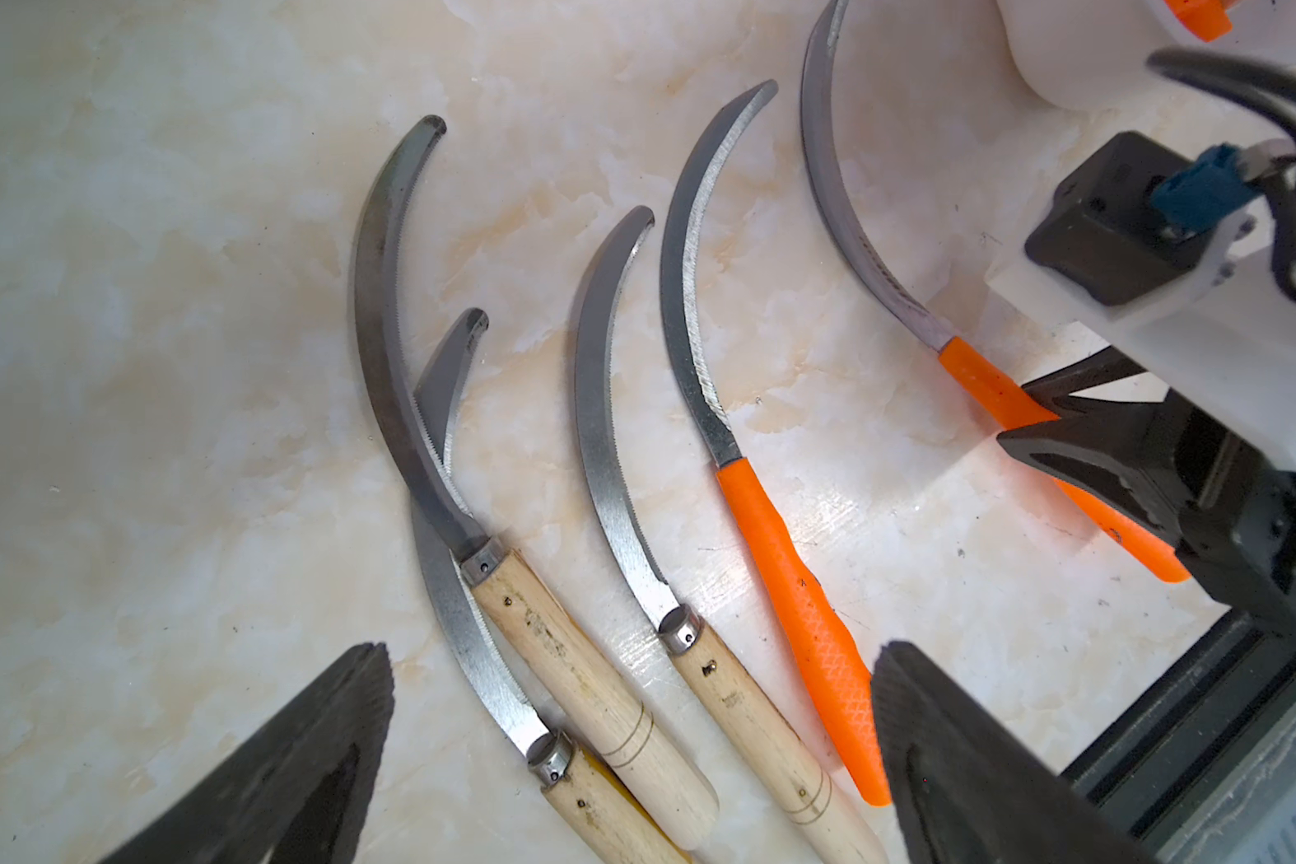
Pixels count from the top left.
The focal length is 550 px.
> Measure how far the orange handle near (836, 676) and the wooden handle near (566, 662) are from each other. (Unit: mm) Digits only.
113
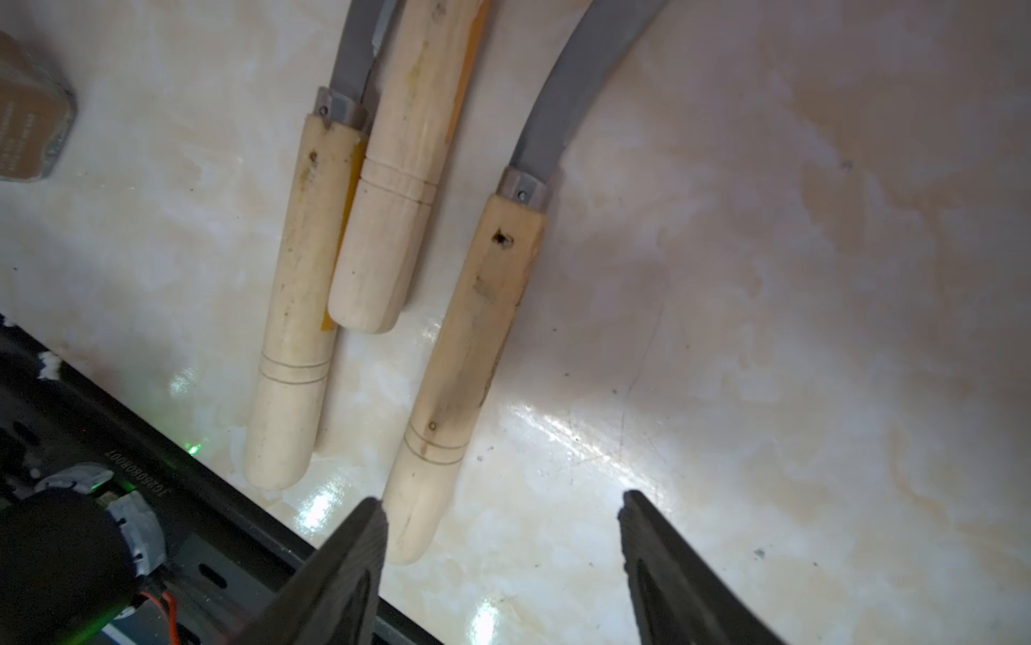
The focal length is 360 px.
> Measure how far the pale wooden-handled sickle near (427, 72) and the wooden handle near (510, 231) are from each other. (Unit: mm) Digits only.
48
